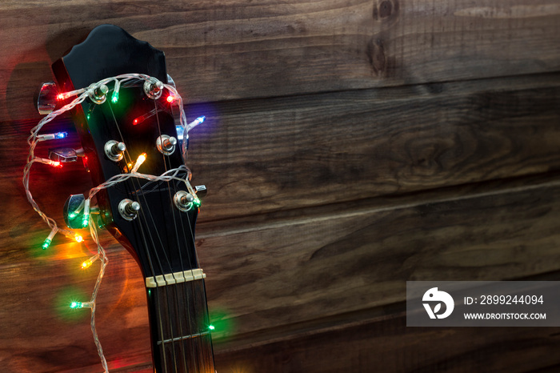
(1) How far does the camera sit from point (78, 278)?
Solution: 62.1 centimetres
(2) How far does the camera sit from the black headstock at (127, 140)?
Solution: 54.1 centimetres
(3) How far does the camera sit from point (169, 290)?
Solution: 55.5 centimetres
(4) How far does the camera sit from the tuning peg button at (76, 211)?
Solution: 53.8 centimetres
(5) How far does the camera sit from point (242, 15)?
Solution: 62.1 centimetres
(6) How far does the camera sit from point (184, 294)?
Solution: 55.9 centimetres
